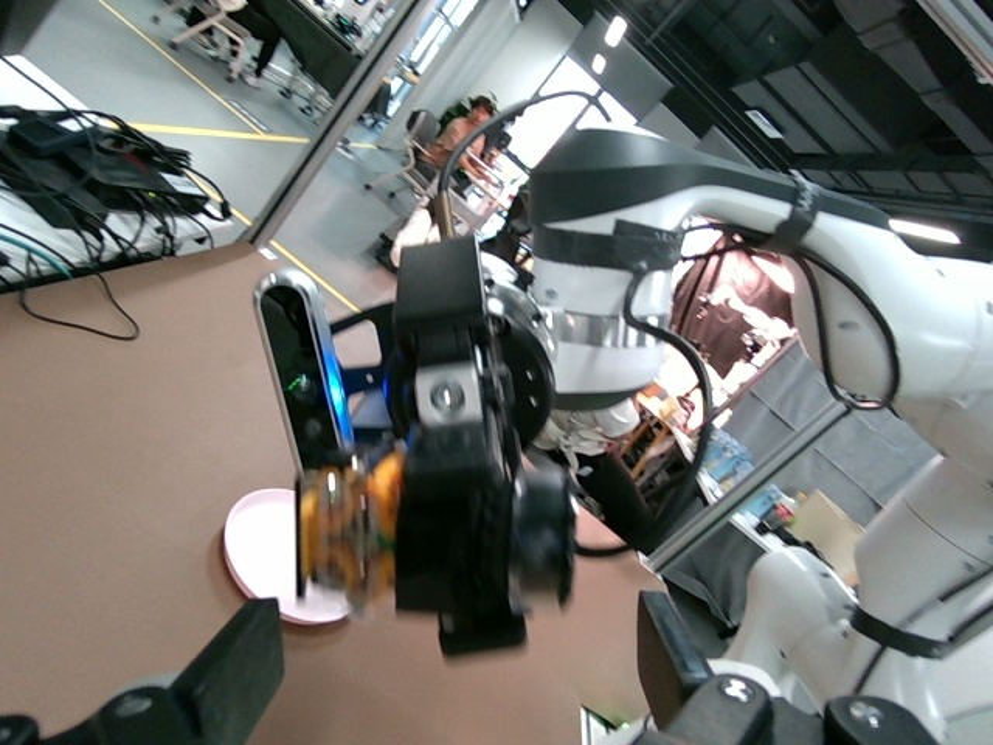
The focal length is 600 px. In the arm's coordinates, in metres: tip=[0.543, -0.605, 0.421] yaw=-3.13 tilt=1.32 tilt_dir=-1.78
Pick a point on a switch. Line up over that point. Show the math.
Switch: pixel (349, 519)
Spot straight below the gripper: below the picture
Offset right in the picture ~ -0.026 m
Offset up in the picture ~ 0.053 m
Picture right, in the arm's axes = (cos(yaw), sin(yaw)) = (cos(-3.13), sin(-3.13)) = (-1.000, -0.012)
Picture up, in the arm's axes = (-sin(yaw), cos(yaw)) = (0.012, -1.000)
Move = offset right * picture right + offset up * picture up = -0.026 * (-1.000, -0.012) + 0.053 * (0.012, -1.000) = (0.027, -0.053) m
New position = tip + move = (0.543, -0.605) + (0.027, -0.053) = (0.570, -0.658) m
Distance to move = sqrt(0.027**2 + (-0.053)**2) = 0.059 m
Lined up before moving (within 0.02 m)? 0.059 >= 0.02, so no
